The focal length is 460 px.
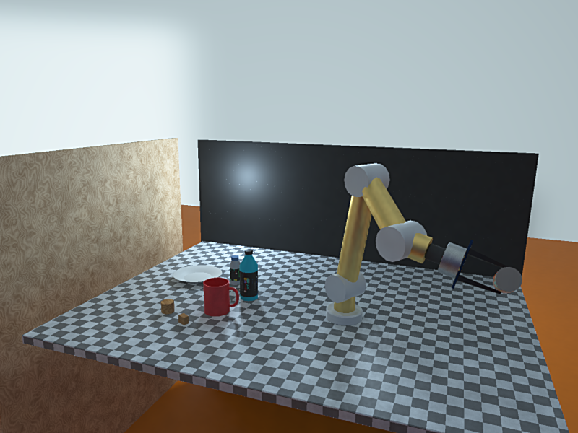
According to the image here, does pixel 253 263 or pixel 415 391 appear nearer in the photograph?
pixel 415 391

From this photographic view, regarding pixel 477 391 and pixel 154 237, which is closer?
pixel 477 391

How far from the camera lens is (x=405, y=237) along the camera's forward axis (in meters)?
1.163

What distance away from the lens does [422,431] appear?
40.57 inches

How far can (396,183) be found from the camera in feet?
6.578

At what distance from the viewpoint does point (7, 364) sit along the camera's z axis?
1.534 meters

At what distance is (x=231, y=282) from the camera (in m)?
1.832

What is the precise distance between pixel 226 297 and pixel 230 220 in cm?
80.9

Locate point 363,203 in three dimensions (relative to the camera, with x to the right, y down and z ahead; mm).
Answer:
(221, -40, 1385)

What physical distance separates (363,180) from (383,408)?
0.612 m

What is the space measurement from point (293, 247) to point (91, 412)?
1.122 meters

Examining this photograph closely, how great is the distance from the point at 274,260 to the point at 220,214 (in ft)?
1.358

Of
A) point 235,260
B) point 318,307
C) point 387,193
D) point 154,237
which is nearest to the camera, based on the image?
point 387,193

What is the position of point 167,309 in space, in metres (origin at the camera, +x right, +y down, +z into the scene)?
(-0.411, 0.313, 1.562)

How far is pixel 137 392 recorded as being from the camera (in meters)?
2.223

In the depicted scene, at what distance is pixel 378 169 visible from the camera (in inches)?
54.05

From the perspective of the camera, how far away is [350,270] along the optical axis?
146.7 cm
